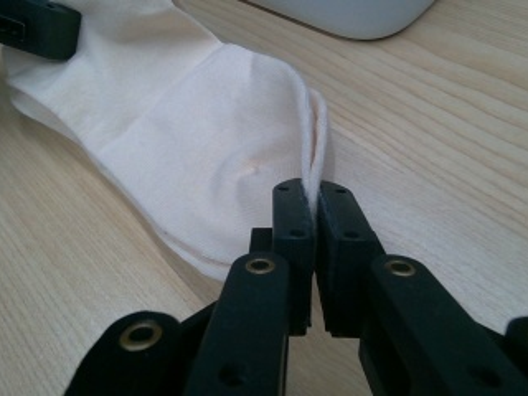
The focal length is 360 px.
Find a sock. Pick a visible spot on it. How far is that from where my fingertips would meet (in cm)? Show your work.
Where the fingertips would meet: pixel (308, 218), depth ≈ 11.2 cm
Sock: pixel (193, 117), depth ≈ 15.4 cm
Ahead = object depth − fingertip depth = 15.4 − 11.2 = 4.2 cm
Right of the fingertips ≈ -4.6 cm
Down from the fingertips ≈ -4.1 cm
Straight-line distance = √(ahead² + right² + down²) = √(4.2² + (-4.6)² + (-4.1)²) = 7.5 cm
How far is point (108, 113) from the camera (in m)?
0.163
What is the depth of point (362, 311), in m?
0.075
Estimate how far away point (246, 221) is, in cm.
11.6
